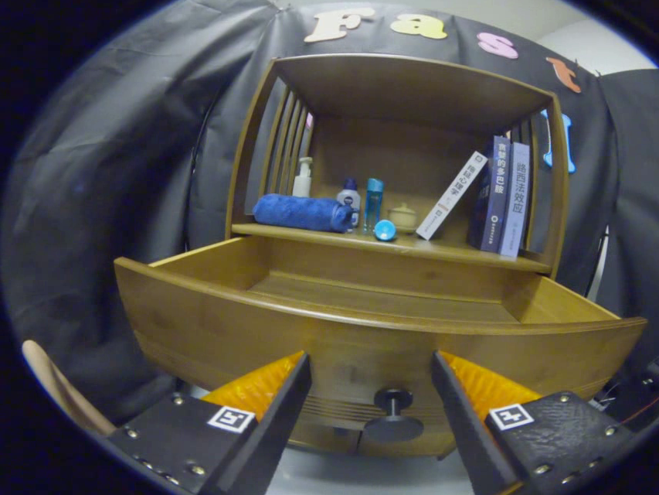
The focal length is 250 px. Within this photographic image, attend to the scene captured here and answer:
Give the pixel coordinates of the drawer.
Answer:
(369,311)

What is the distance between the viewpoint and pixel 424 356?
0.131 m

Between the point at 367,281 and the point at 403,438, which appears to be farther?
the point at 367,281

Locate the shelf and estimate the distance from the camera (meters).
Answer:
[385,243], 0.367 meters

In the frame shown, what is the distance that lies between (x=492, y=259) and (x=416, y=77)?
0.431 metres

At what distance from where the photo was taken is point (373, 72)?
0.389 m

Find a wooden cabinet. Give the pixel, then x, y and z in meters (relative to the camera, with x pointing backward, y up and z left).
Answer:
(408, 94), at (-0.460, 0.407, -0.158)

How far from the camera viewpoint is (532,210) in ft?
1.225

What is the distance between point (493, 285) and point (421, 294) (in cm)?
15.1

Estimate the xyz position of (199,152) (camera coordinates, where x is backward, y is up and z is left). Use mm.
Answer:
(-698, 352, 440)

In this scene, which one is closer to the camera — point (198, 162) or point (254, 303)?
point (254, 303)

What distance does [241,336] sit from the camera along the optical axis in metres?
0.155

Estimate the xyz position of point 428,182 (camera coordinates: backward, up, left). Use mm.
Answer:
(-644, 213, -267)

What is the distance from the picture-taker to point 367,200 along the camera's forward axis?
1.972 ft

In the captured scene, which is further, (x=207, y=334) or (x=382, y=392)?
(x=207, y=334)

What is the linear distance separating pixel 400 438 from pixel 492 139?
0.570 m

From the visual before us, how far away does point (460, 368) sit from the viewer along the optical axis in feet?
0.355

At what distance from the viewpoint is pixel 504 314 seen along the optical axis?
0.372m

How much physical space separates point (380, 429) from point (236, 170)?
42.2 centimetres

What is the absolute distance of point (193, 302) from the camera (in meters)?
0.159
